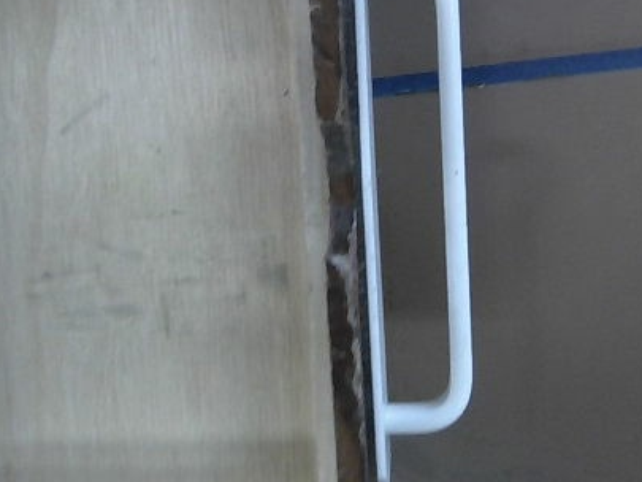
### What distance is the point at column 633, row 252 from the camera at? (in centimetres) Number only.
35.5

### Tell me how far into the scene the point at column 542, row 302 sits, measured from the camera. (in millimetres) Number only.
369

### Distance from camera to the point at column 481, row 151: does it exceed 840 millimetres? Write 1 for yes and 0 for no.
0

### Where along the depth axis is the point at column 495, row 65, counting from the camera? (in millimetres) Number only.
369

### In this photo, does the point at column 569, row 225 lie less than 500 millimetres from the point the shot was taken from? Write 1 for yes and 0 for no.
1

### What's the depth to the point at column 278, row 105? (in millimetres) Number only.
291

